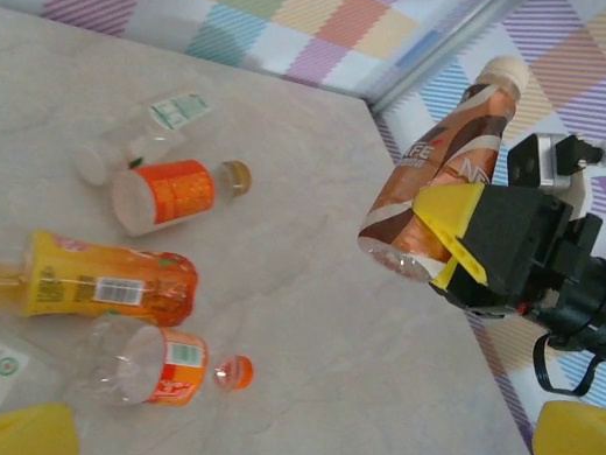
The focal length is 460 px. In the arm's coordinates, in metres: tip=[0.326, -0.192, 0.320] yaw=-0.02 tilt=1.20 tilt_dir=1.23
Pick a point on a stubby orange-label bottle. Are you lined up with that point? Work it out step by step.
Stubby orange-label bottle: at (168, 194)
Where the gripper would land, going straight down: below the picture
Gap right in the picture: about 0.032 m
Gap up in the picture: about 0.254 m
Picture right, in the arm's axes = (cos(yaw), sin(yaw)) = (cos(-0.02), sin(-0.02)) = (1.000, -0.020)
Picture up, in the arm's axes = (-sin(yaw), cos(yaw)) = (0.020, 1.000)
Move = gap right * picture right + gap up * picture up = 0.032 * (1.000, -0.020) + 0.254 * (0.020, 1.000) = (0.037, 0.253) m
Goal = tip + move = (0.326, -0.192) + (0.037, 0.253) = (0.363, 0.061) m
Length of the move = sqrt(0.037^2 + 0.253^2) = 0.256 m
Lined up (within 0.02 m)? 0.256 >= 0.02, so no
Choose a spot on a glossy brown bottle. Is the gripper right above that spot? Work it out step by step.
Glossy brown bottle: at (438, 159)
Where the gripper would land, going straight down: below the picture
Gap right in the picture: about 0.131 m
Gap up in the picture: about 0.190 m
Picture right, in the arm's axes = (cos(yaw), sin(yaw)) = (cos(-0.02), sin(-0.02)) = (1.000, -0.020)
Picture up, in the arm's axes = (-sin(yaw), cos(yaw)) = (0.020, 1.000)
Move = gap right * picture right + gap up * picture up = 0.131 * (1.000, -0.020) + 0.190 * (0.020, 1.000) = (0.135, 0.187) m
Goal = tip + move = (0.326, -0.192) + (0.135, 0.187) = (0.461, -0.005) m
Length of the move = sqrt(0.135^2 + 0.187^2) = 0.231 m
Lined up (within 0.02 m)? 0.231 >= 0.02, so no
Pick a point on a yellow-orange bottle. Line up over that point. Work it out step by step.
Yellow-orange bottle: at (98, 281)
Where the gripper would land, going straight down: below the picture
Gap right in the picture: about -0.001 m
Gap up in the picture: about 0.154 m
Picture right, in the arm's axes = (cos(yaw), sin(yaw)) = (cos(-0.02), sin(-0.02)) = (1.000, -0.020)
Picture up, in the arm's axes = (-sin(yaw), cos(yaw)) = (0.020, 1.000)
Move = gap right * picture right + gap up * picture up = -0.001 * (1.000, -0.020) + 0.154 * (0.020, 1.000) = (0.002, 0.154) m
Goal = tip + move = (0.326, -0.192) + (0.002, 0.154) = (0.328, -0.038) m
Length of the move = sqrt(0.002^2 + 0.154^2) = 0.154 m
Lined up before moving (within 0.02 m)? 0.154 >= 0.02, so no
